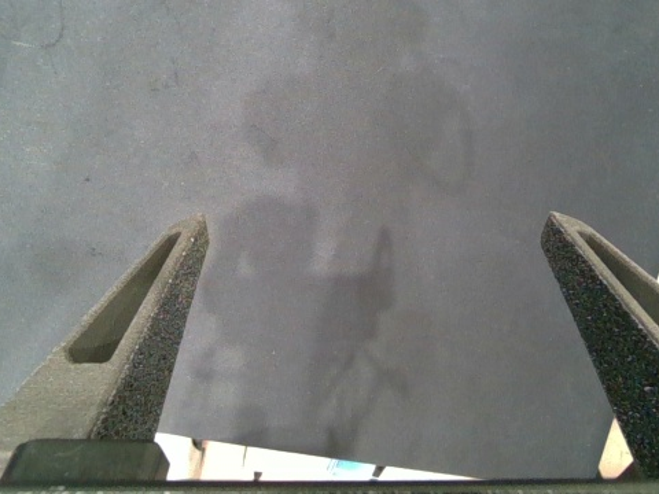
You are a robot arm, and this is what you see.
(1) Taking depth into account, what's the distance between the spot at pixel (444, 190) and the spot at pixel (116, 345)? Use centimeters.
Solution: Around 27 cm.
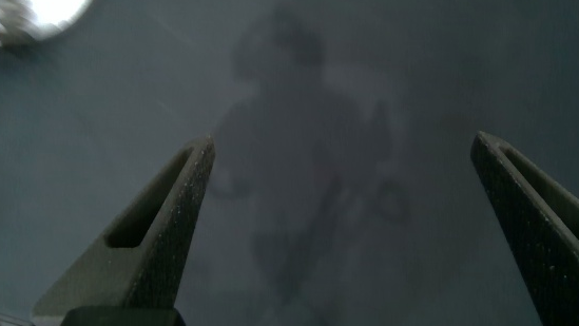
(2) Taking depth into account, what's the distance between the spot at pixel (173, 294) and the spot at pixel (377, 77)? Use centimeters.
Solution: Around 20 cm.
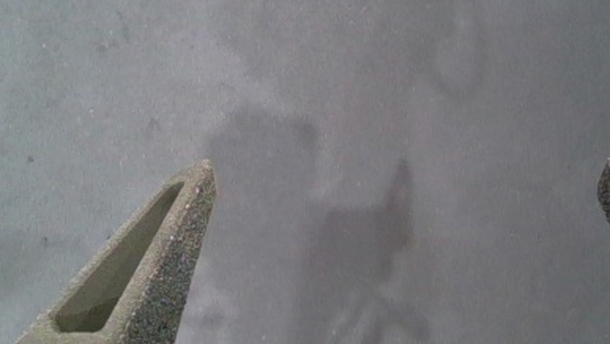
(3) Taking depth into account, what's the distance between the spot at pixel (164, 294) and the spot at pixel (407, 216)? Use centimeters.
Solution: Around 24 cm.
